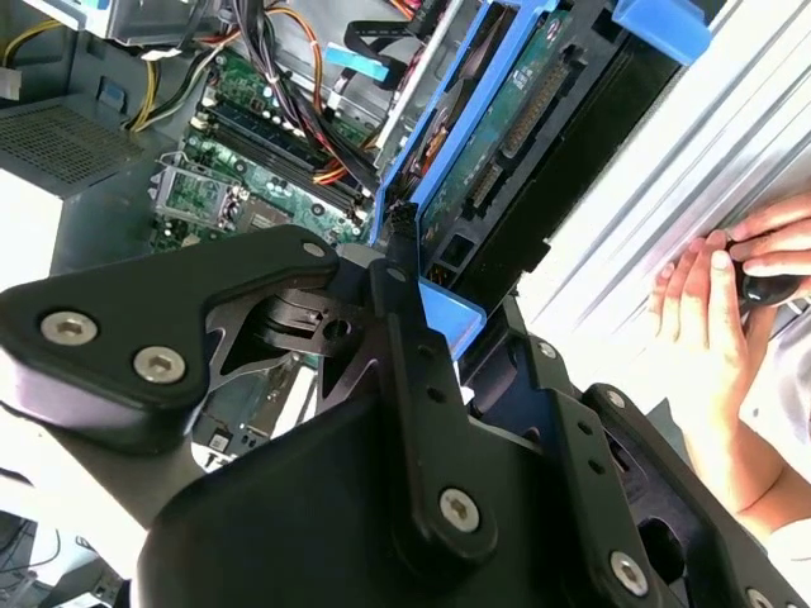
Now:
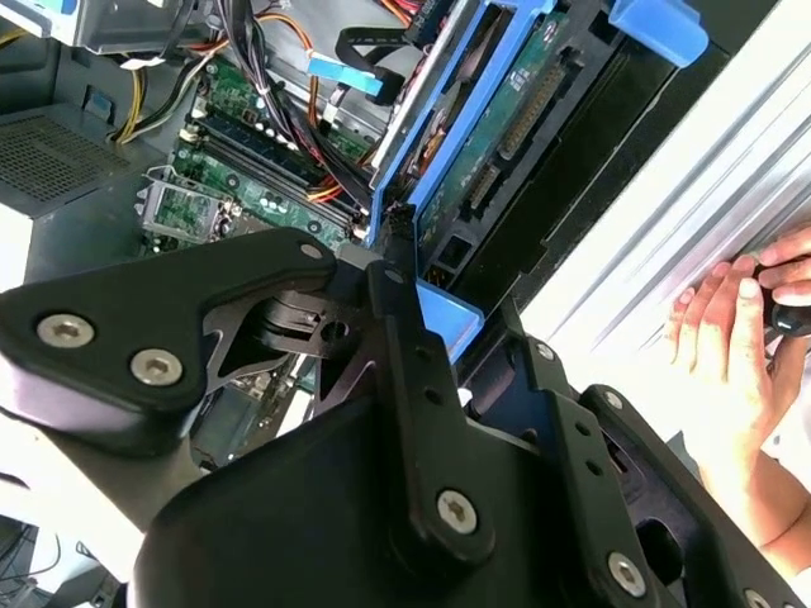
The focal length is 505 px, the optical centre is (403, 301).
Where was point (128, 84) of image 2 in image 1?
[142, 74]
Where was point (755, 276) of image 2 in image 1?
[727, 250]
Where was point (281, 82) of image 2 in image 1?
[289, 72]
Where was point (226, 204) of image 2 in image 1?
[234, 188]
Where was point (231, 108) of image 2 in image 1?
[239, 97]
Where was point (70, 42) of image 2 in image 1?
[102, 34]
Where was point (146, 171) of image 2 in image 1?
[159, 157]
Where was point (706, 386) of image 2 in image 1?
[686, 355]
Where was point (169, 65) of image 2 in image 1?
[181, 56]
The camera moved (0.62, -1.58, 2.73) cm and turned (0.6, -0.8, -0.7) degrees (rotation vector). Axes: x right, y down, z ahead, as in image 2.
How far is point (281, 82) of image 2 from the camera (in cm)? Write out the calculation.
Same point in image 1: (289, 72)
Lens distortion: small
Without the rotation = (289, 72) rotated by (-0.6, 0.8, 0.7) degrees = (300, 78)
Disparity in x = 300 - 281 = 19 px
Pixels from centre = 300 - 403 = -103 px
Depth = (focal length * move right - pixels from centre * move ahead) / disparity = (505 * 0.62 - (-103) * 2.73) / 19 = (313.1 - (-281.19)) / 19 = 594.29 / 19 = 31.3 cm
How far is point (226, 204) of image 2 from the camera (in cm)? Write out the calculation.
Same point in image 1: (234, 188)
Lens distortion: small
Without the rotation = (234, 188) rotated by (-0.6, 0.8, 0.7) degrees = (244, 192)
Disparity in x = 244 - 226 = 18 px
Pixels from centre = 244 - 403 = -159 px
Depth = (focal length * move right - pixels from centre * move ahead) / disparity = (505 * 0.62 - (-159) * 2.73) / 18 = (313.1 - (-434.07)) / 18 = 747.17 / 18 = 41.5 cm
